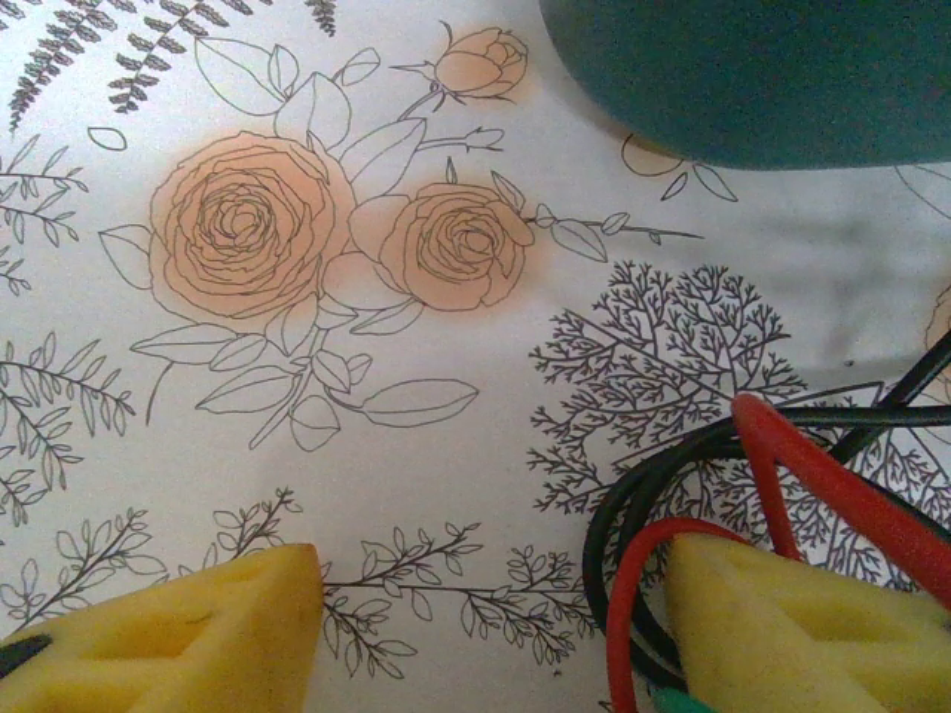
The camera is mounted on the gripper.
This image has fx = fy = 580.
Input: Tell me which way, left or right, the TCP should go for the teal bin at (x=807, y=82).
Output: right
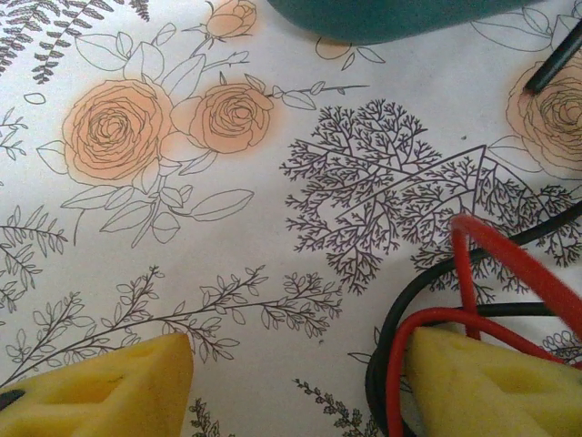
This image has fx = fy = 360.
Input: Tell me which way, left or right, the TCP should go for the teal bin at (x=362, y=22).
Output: right
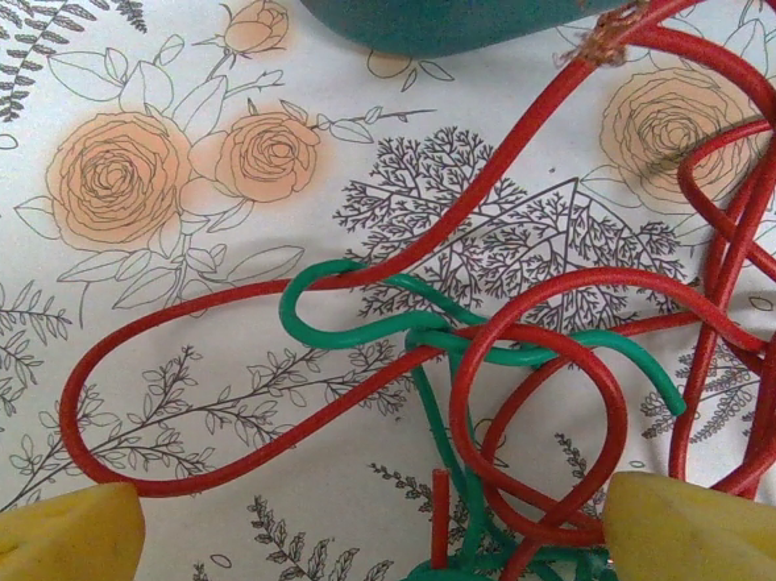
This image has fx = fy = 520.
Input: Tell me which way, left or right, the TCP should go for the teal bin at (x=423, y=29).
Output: right
